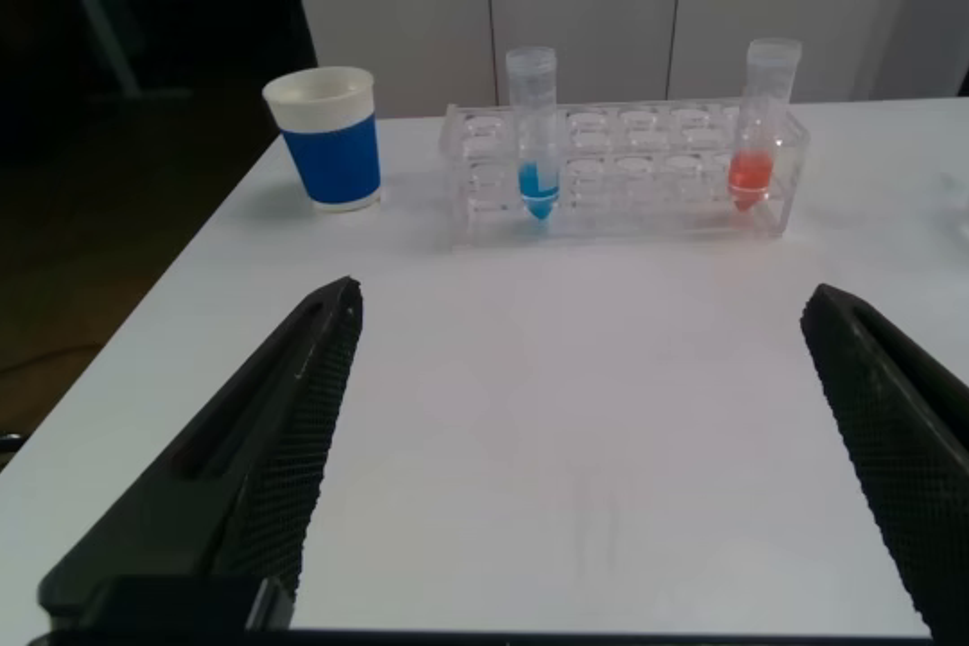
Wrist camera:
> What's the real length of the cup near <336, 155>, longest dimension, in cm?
Around 10.8 centimetres, longest side.
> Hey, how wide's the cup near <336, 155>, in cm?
I'd put it at 6.5 centimetres.
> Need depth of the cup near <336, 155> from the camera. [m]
Roughly 0.430 metres from the viewpoint.
